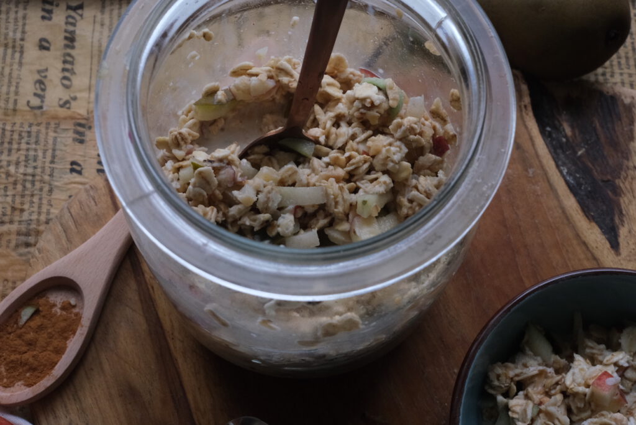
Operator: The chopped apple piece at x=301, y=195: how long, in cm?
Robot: About 1.4 centimetres.
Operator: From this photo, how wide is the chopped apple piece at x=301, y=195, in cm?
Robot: About 0.5 centimetres.
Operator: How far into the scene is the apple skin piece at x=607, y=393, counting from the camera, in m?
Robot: About 0.312 metres.
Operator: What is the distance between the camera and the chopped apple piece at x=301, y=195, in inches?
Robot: About 11.9 inches.
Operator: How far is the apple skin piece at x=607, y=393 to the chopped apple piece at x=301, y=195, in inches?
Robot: About 4.4 inches.
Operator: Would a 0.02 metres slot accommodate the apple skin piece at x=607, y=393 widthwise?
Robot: Yes.
